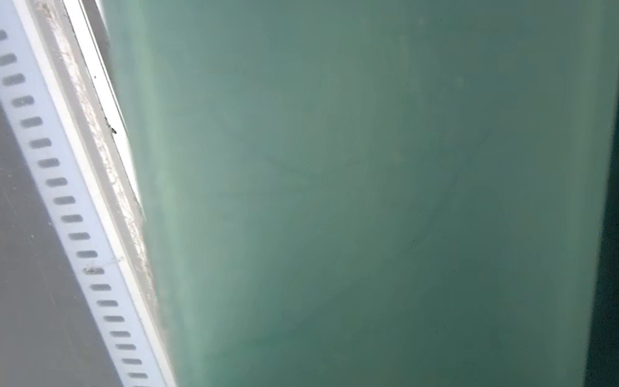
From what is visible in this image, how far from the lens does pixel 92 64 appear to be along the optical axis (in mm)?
242

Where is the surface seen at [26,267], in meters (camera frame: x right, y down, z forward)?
(-0.187, 0.048, 0.325)

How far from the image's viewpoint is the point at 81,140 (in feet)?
0.860

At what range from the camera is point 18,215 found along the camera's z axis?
30.9 centimetres

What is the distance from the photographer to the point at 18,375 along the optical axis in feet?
1.247

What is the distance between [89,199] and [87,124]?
4.4 cm

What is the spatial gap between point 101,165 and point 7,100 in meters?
0.065

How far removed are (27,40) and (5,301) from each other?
0.190 m

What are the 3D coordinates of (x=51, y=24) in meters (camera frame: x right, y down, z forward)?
(-0.127, -0.080, 0.243)

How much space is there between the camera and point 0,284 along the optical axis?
0.344m

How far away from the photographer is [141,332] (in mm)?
298

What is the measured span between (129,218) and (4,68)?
9.9 cm

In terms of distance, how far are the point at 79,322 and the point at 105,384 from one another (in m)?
0.050

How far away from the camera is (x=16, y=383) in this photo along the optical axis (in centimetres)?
38.5

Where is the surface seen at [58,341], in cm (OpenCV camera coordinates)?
(-17.7, 10.1, 34.0)

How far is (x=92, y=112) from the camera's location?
0.826ft

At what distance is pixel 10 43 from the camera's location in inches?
10.23

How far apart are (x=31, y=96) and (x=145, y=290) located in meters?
0.120
